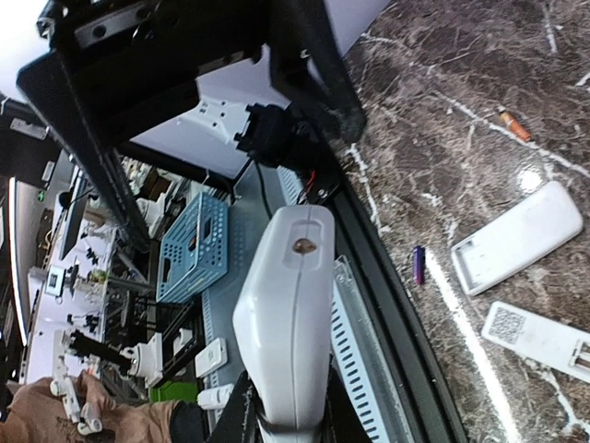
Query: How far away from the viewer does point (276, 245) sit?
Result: Roughly 66 millimetres.
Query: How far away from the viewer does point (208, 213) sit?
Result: Roughly 729 millimetres.
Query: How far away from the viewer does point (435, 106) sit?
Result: Roughly 362 millimetres.
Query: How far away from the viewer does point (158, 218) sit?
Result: Roughly 1236 millimetres.
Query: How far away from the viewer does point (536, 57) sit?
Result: Roughly 248 millimetres.
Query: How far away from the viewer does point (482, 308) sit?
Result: Roughly 255 millimetres.
